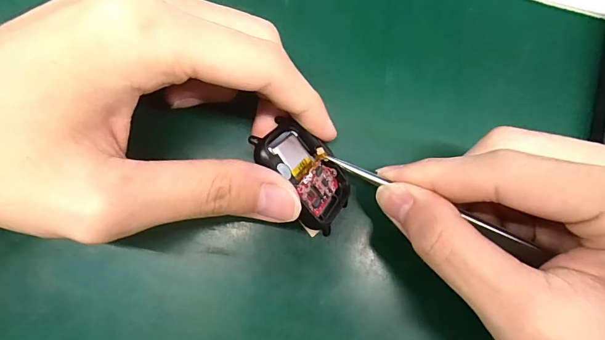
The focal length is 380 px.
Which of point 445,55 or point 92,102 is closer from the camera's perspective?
point 92,102

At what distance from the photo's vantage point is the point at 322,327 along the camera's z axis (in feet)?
0.553

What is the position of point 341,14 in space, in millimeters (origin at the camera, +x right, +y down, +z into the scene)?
(20, -79, 194)

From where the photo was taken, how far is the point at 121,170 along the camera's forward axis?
11.8 centimetres

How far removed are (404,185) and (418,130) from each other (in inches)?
1.85

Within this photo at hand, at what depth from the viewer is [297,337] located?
6.56 inches

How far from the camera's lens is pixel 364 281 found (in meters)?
0.174

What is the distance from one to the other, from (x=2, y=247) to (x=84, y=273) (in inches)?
1.35

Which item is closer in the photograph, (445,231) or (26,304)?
(445,231)

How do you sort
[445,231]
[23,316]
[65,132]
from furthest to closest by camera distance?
1. [23,316]
2. [445,231]
3. [65,132]

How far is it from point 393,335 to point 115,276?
0.124m

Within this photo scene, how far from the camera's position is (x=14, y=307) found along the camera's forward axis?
15.9 centimetres

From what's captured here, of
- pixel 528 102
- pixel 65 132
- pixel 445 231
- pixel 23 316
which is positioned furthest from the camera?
pixel 528 102

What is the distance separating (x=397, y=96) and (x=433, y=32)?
42 mm

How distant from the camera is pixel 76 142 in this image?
4.53 inches

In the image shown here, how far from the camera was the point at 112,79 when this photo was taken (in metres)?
0.111

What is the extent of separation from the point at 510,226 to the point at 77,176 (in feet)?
0.545

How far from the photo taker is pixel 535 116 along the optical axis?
7.72 inches

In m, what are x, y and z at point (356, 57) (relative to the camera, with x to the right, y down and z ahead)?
(0.027, -0.056, 0.191)

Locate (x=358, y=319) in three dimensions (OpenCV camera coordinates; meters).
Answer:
(0.025, 0.067, 0.171)

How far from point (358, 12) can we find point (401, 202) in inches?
4.08

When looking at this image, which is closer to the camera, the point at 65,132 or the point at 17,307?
the point at 65,132

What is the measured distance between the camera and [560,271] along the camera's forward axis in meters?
0.125
